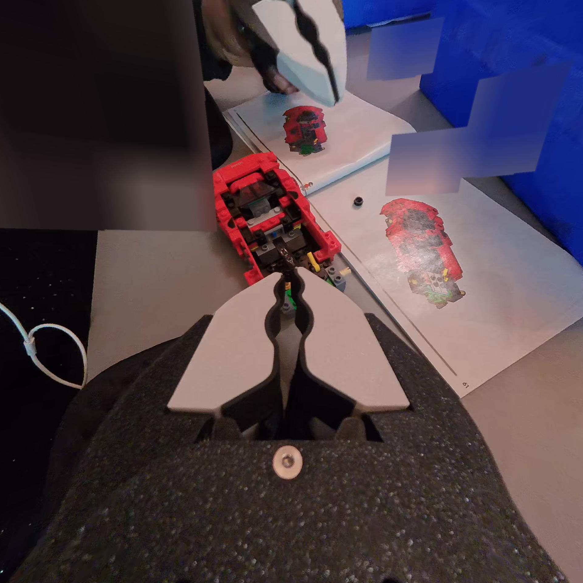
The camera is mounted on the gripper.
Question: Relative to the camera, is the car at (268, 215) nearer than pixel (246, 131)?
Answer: yes

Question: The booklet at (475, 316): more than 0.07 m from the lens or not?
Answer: yes

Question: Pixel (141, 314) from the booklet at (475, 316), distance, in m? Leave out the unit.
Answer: 0.238

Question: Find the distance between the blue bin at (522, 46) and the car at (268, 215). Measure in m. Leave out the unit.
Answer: 0.193

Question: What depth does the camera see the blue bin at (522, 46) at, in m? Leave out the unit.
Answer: 0.154

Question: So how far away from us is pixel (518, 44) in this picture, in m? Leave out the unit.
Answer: 0.157

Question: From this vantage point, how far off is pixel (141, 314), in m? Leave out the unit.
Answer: 0.193

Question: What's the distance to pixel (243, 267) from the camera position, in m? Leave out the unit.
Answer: 0.200

